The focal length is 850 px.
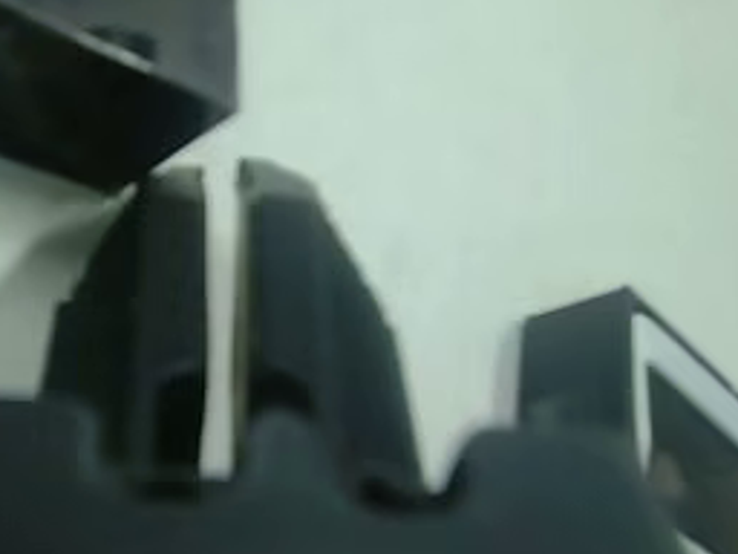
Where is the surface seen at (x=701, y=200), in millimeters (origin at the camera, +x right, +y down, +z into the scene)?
(93, -22, 263)

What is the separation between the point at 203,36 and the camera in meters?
0.100

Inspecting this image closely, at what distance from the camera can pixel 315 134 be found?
0.147 meters

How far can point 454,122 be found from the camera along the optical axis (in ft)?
0.592

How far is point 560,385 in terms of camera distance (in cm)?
16.1

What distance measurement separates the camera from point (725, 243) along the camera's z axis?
0.264 metres

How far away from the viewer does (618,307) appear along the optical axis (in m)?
0.164

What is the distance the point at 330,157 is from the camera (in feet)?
0.484

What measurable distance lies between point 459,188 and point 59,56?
0.099 m

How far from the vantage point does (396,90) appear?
0.169 metres

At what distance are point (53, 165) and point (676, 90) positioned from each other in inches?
8.64

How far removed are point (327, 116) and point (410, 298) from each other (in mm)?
35

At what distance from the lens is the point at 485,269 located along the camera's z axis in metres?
0.171

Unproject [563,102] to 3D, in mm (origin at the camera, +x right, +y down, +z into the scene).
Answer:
(47, -43, 219)

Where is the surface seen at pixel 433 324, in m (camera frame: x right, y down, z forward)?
(0.011, 0.008, 0.154)
